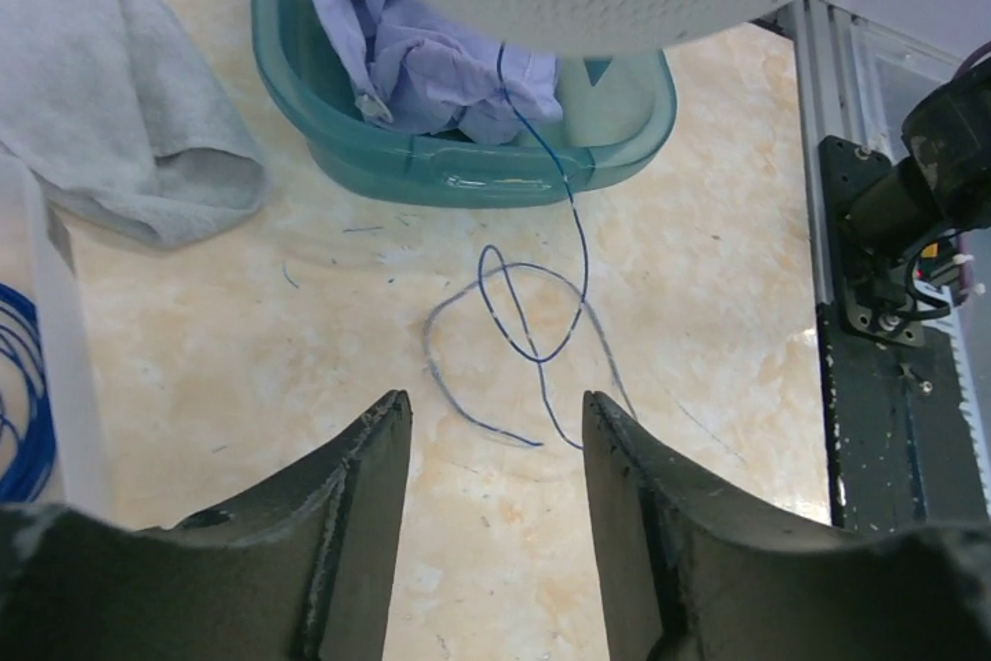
Question: What is the forward (approach-axis) distance from the jaw tips to the grey towel located at (x=109, y=124) (m)? A rough figure will do.
Answer: 0.21 metres

Question: how much left or right till im lined up with the grey towel located at (x=109, y=124)
In m, please. A rough figure will do.
Answer: 0.21 metres to the left

